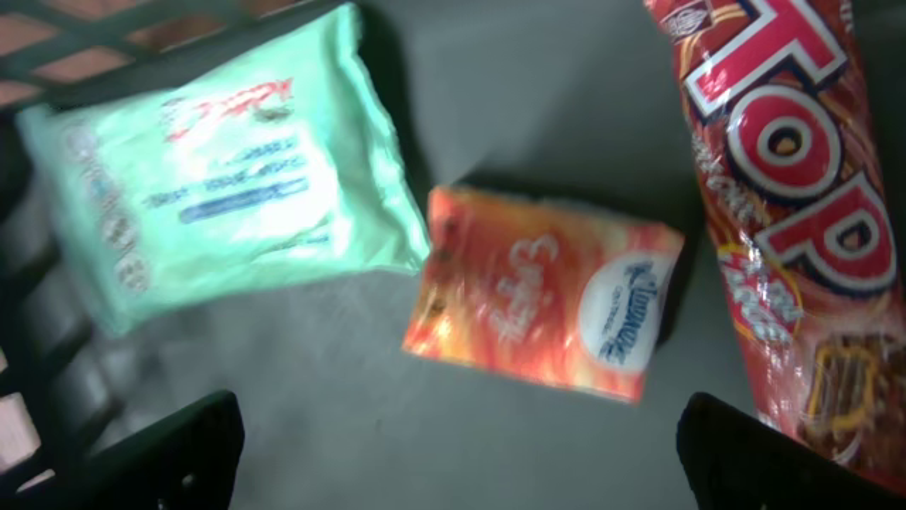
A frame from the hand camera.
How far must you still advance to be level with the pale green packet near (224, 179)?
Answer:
Approximately 7.5 centimeters.
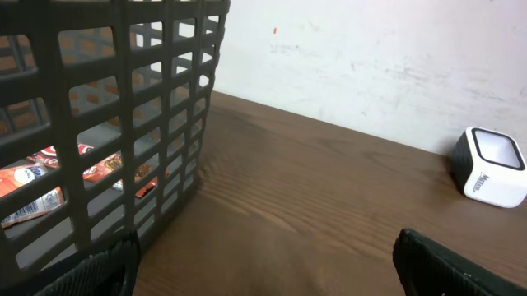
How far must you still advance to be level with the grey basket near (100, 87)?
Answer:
Approximately 27.1 centimeters.
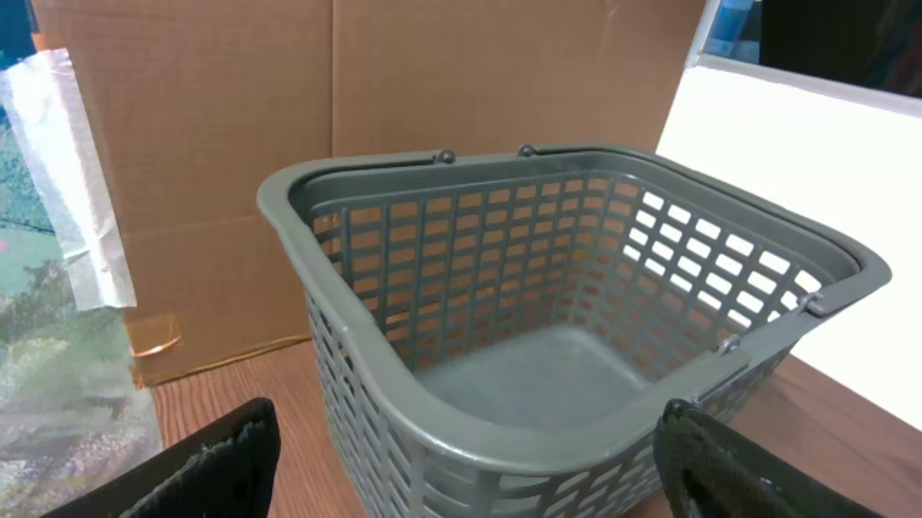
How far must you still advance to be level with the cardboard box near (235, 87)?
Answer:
Approximately 35.4 centimeters.
